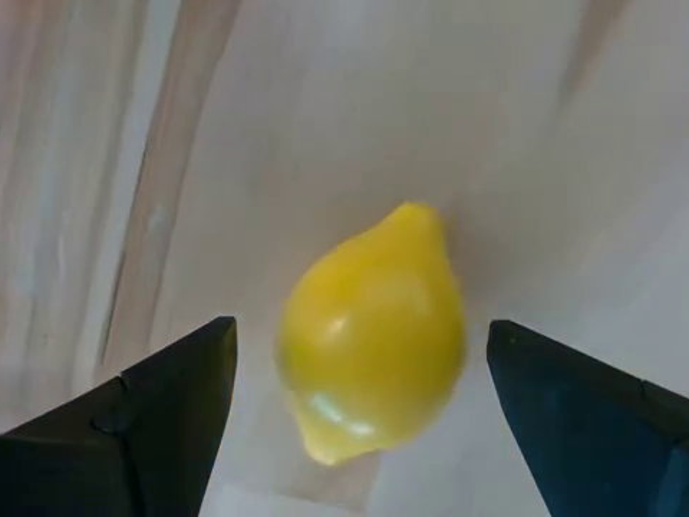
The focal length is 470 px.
true distance the surface at (266, 399) to the surface at (625, 32) (m): 0.153
estimated depth of the surface at (256, 229) (m): 0.134
the surface at (266, 399) camera range (m): 0.142
Distance (the surface at (256, 229), the surface at (89, 198)) (m): 0.047
camera depth of the surface at (625, 32) (m): 0.141
Euclidean distance the surface at (414, 450) to the surface at (434, 234) (m): 0.080
